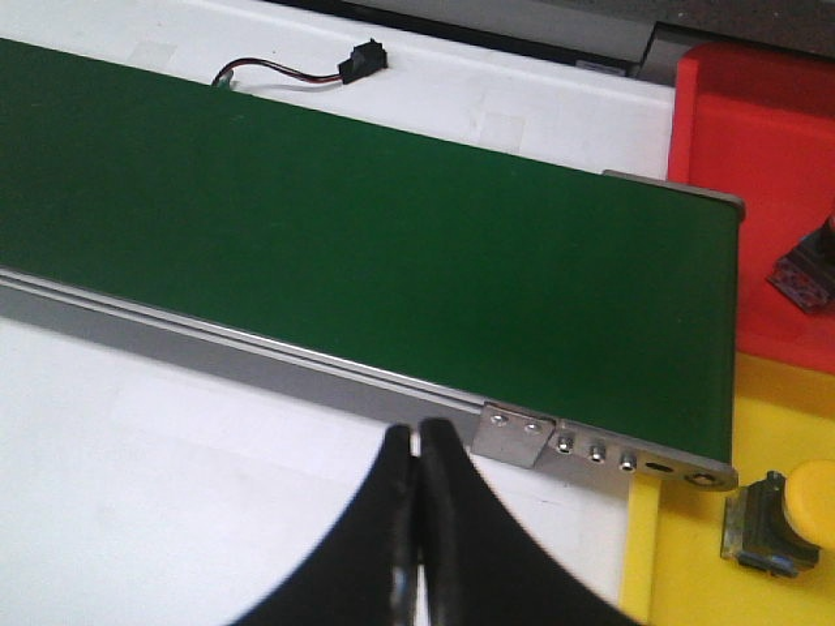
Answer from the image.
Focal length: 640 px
<question>Where is the yellow button relative to my fingertips, in my own frame?</question>
<answer>From the current fingertip position, the yellow button is reached by moving 0.161 meters to the right, 0.096 meters down and 0.127 meters forward.</answer>
<question>how far are the fingertips from the yellow tray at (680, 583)?</question>
<answer>Distance from the fingertips to the yellow tray: 0.263 meters.</answer>
